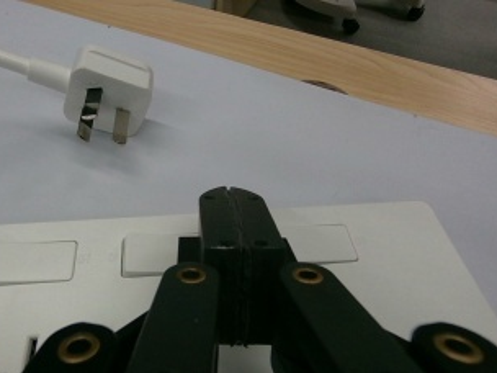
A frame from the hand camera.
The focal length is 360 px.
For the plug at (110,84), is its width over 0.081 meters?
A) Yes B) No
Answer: B
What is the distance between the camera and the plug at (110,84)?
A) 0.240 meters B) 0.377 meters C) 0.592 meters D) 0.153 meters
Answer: D
